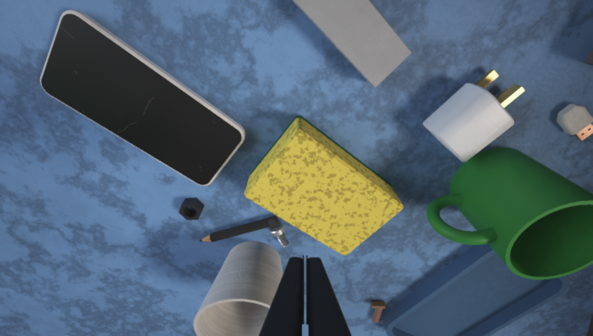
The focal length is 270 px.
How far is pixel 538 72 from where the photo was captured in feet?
0.663

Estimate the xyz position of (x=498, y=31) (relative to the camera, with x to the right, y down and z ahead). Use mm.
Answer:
(143, -97, 189)

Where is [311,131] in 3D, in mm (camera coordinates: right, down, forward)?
(11, -28, 203)

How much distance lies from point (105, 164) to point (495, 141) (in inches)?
13.57

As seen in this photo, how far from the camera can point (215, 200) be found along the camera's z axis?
260mm

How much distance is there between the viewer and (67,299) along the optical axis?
0.334 meters

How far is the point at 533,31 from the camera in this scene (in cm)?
18.9

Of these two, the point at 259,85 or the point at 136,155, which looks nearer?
the point at 259,85

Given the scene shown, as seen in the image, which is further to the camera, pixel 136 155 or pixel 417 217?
pixel 417 217

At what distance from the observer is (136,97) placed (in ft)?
0.667

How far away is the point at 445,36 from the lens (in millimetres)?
190

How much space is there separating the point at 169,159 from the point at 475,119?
240mm

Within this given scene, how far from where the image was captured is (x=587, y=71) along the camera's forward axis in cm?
20.1

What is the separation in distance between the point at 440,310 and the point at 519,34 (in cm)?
31.5

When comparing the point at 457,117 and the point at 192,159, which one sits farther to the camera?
the point at 192,159

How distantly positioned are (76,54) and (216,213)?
16.7 cm

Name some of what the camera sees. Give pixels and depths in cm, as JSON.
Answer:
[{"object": "block", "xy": [358, 35], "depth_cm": 17.0}, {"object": "cup", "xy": [242, 283], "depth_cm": 22.9}, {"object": "nut", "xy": [189, 212], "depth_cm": 26.2}, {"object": "sponge", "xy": [322, 188], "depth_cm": 21.0}, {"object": "pencil", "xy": [242, 229], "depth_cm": 26.7}, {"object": "bolt", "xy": [279, 233], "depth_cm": 26.1}]

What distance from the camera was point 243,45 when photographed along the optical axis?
0.193m
